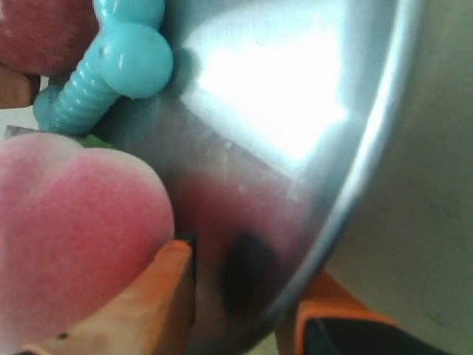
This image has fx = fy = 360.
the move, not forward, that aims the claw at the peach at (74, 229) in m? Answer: left 0.043, up 0.020
